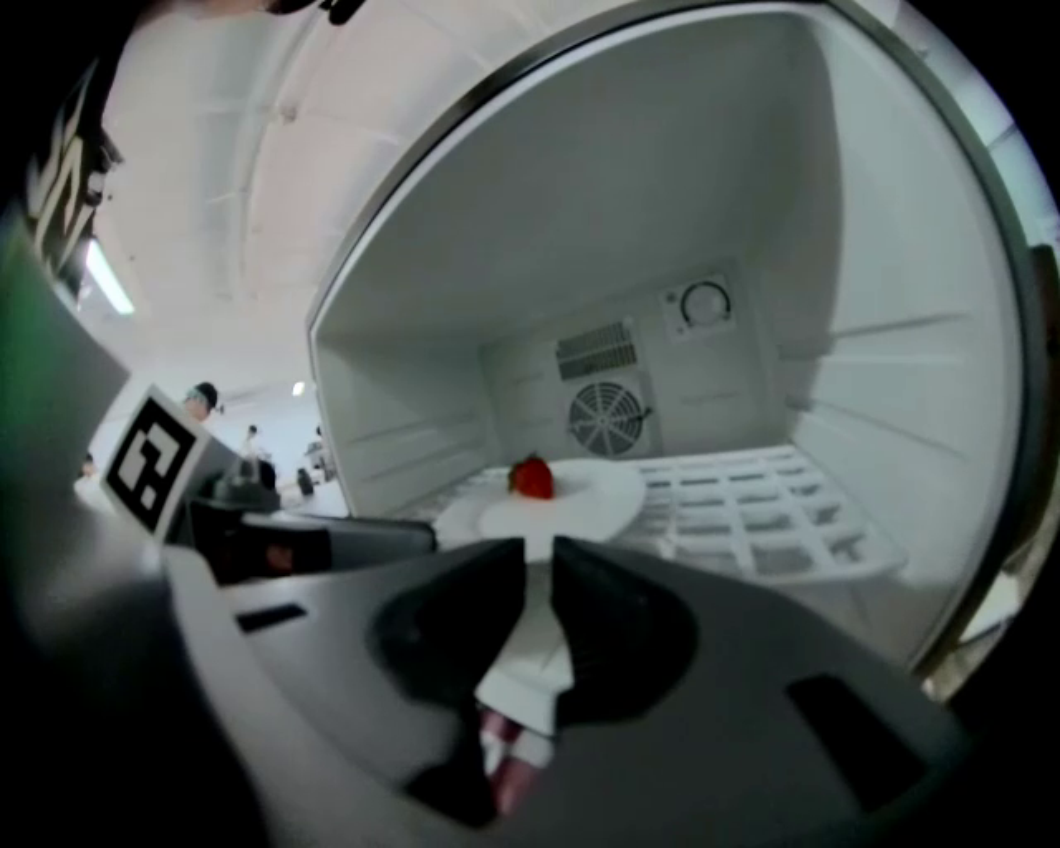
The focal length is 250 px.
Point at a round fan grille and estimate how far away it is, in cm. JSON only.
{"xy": [605, 418], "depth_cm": 25.8}
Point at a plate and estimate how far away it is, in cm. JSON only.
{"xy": [570, 499], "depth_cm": 18.1}
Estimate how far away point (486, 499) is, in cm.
20.1
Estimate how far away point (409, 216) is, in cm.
9.5
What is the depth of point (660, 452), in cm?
24.1
